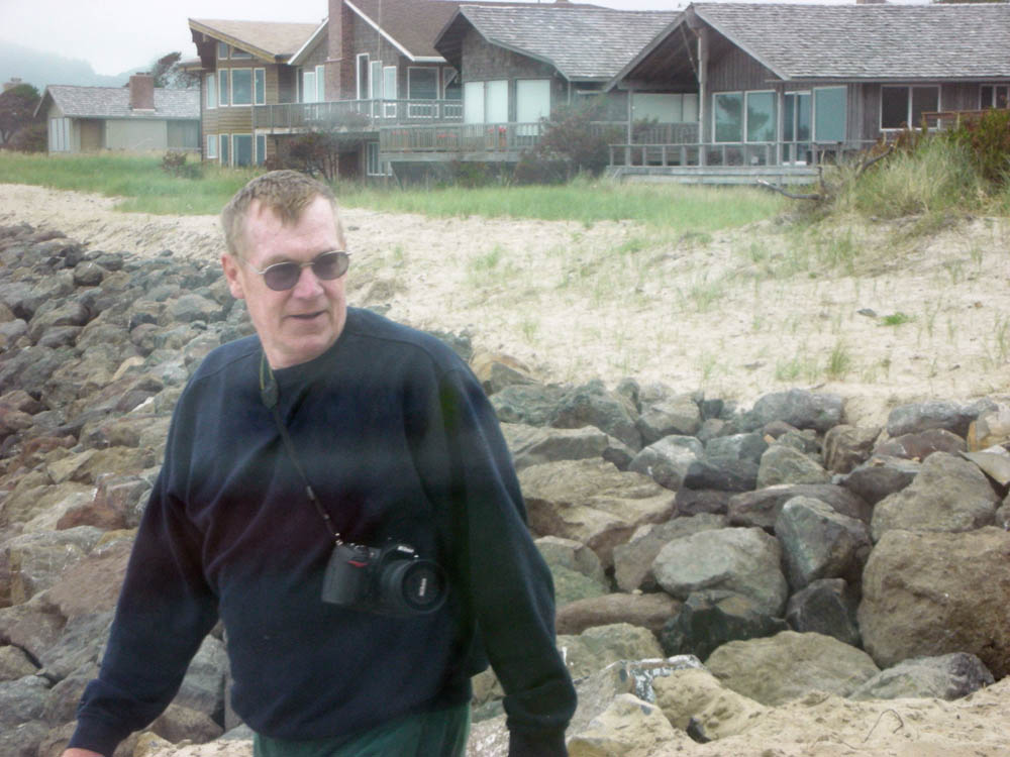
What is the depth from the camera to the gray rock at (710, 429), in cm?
1670.0
